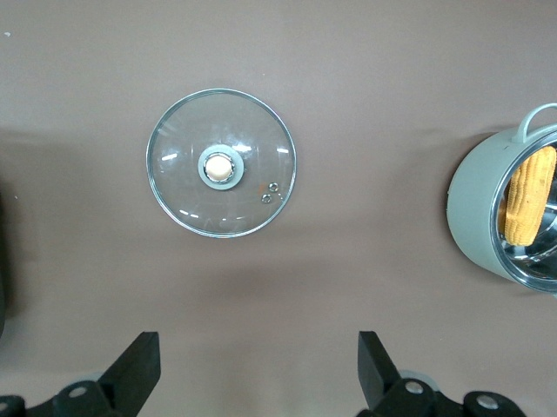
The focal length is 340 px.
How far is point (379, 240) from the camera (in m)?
0.587
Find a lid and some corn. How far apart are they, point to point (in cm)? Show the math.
Lid: pixel (221, 154), depth ≈ 50.3 cm
Corn: pixel (531, 182), depth ≈ 49.1 cm
Offset in the image plane ≈ 45.8 cm
Depth offset = 50.3 − 49.1 = 1.2 cm
Distance = √(offset in the image plane² + depth offset²) = √(45.8² + 1.2²) = 45.8 cm
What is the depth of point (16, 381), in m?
0.594
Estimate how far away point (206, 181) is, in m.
0.516
